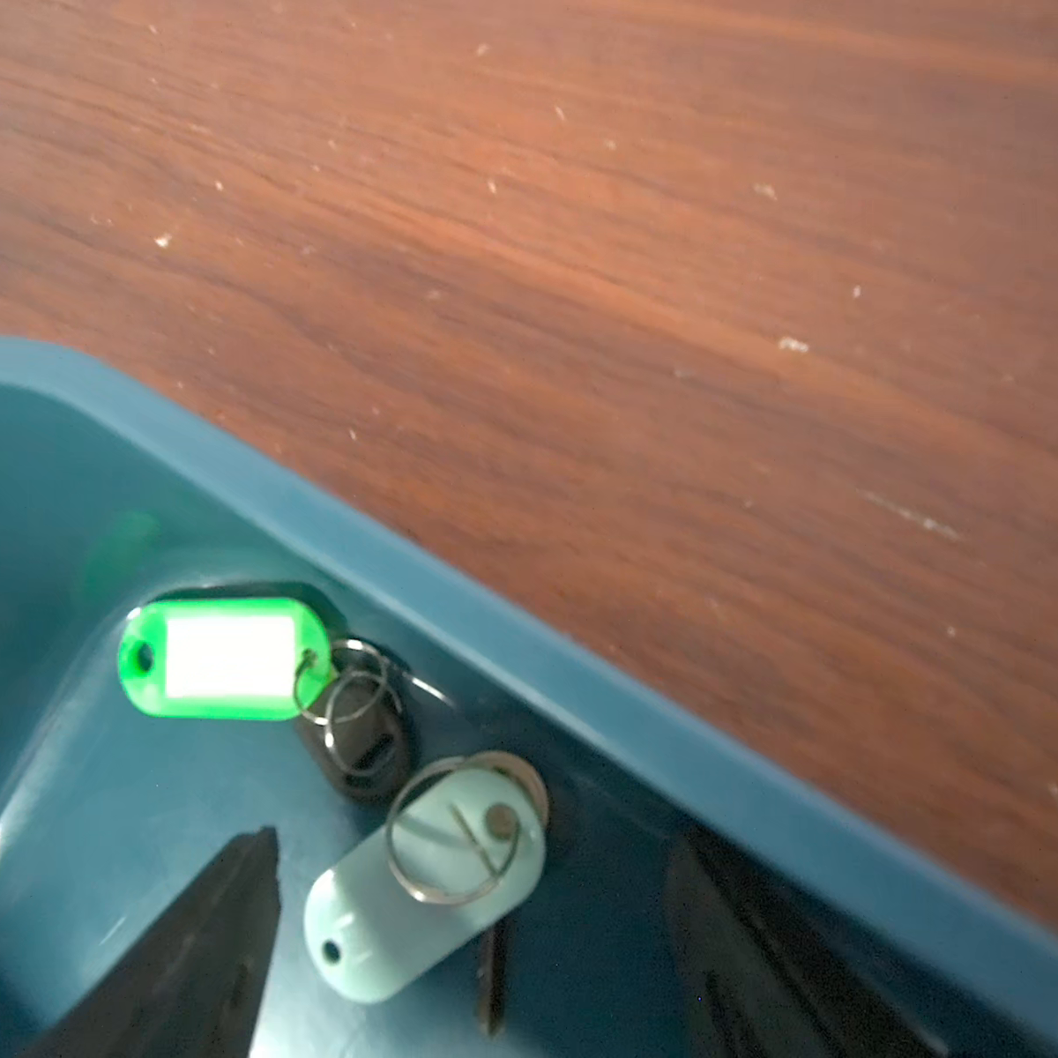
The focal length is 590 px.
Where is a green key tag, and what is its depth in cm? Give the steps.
Location: (213, 659)
Edge pixels: (117, 659), (331, 659)
Size in pixels = 331 - 117 = 214 px
Real size ≈ 4.3 cm
Distance from the camera = focal length × real size / size in pixels = 590 × 4.3 / 214 = 11.9 cm
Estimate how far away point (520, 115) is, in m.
0.145
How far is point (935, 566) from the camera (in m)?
0.105
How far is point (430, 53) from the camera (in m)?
0.156
